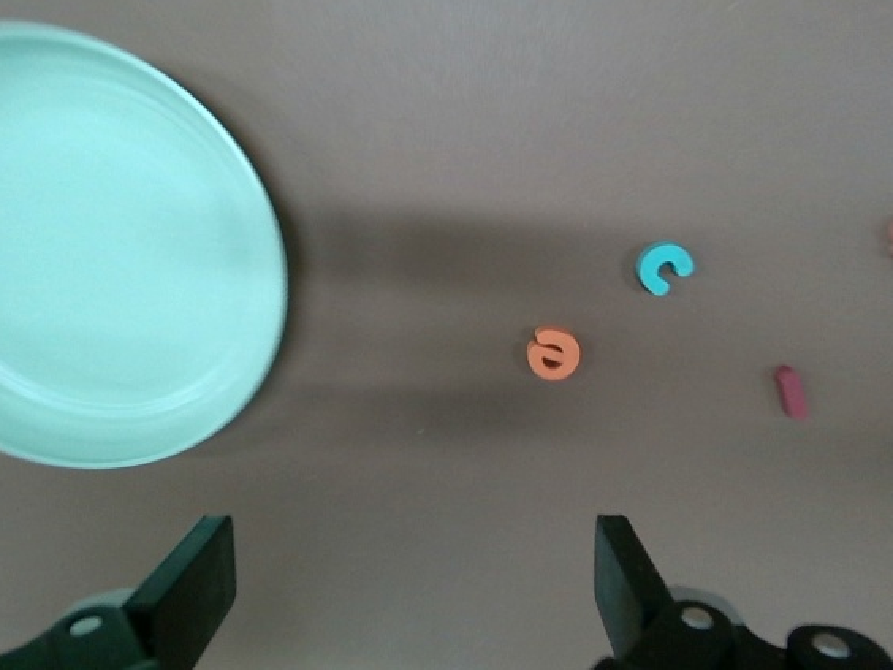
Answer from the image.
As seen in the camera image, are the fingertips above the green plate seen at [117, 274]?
No.

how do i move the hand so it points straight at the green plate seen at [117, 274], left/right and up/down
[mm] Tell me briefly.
150mm to the left and 61mm up, roughly.

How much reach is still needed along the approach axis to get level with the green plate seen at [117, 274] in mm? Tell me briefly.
Roughly 132mm.

